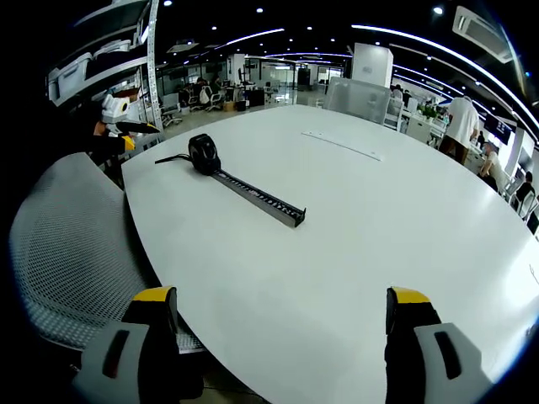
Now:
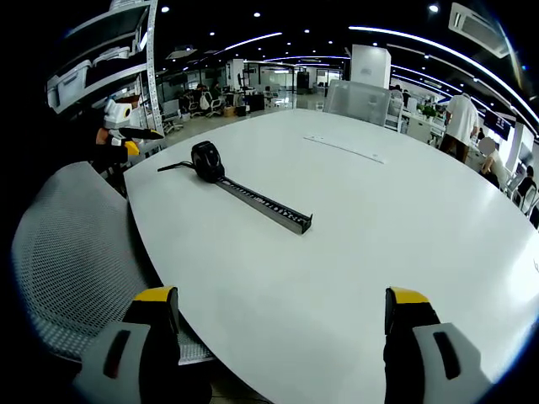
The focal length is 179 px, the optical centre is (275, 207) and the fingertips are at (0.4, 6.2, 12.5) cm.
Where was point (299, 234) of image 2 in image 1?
[292, 228]
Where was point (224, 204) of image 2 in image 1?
[220, 196]
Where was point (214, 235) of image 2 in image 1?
[208, 227]
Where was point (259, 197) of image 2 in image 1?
[254, 190]
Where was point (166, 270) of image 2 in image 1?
[161, 263]
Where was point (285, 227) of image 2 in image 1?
[279, 221]
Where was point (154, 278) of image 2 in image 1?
[150, 271]
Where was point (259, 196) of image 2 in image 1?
[254, 189]
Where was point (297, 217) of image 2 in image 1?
[291, 210]
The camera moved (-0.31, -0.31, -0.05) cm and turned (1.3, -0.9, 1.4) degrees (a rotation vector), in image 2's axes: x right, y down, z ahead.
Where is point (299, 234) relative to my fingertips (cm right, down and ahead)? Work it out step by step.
Same point in image 1: (292, 228)
Lens distortion: small
Without the rotation = (292, 228) rotated by (-1.3, 0.9, -1.4) degrees = (295, 232)
Disparity in x = 295 - 299 = -4 px, too small to triangulate
Depth: about 27.4 cm
Right of the camera = (x - centre x) * depth / focal length = (299 - 275) * 27.4 / 179 = 3.7 cm
Down from the camera = (y - centre y) * depth / focal length = (234 - 207) * 27.4 / 179 = 4.1 cm
From the fingertips = (right, down, depth) - fingertips = (3.7, 4.1, 27.4) - (0.4, 6.2, 12.5) = (3.3, -2.1, 14.9) cm
Between the fingers? no
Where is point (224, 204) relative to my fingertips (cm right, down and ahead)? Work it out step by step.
Same point in image 1: (220, 196)
Lens distortion: small
Without the rotation = (220, 196) rotated by (-1.3, 0.9, -1.4) degrees = (223, 201)
Disparity in y = 201 - 204 = -3 px, too small to triangulate
Depth: about 33.7 cm
Right of the camera: about -10.0 cm
Down from the camera: about -0.6 cm
From the fingertips = (right, down, depth) - fingertips = (-10.0, -0.6, 33.7) - (0.4, 6.2, 12.5) = (-10.4, -6.8, 21.2) cm
Between the fingers? no
